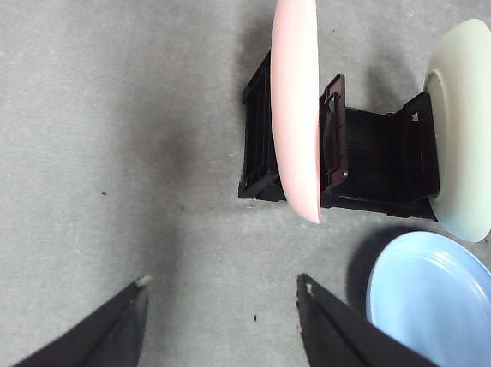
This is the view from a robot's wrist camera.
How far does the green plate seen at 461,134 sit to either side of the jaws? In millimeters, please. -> Right: 187 mm
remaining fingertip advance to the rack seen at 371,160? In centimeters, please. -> 31.5 cm
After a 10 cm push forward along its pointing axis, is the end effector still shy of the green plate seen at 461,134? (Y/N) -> Y
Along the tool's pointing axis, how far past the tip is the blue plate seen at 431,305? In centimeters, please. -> 23.7 cm
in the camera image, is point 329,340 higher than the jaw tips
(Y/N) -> N
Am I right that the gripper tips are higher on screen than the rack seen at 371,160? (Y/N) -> N
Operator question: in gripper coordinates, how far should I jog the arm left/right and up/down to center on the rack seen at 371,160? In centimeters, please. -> Right: 16.4 cm, down: 4.5 cm
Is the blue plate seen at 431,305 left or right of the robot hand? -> Right
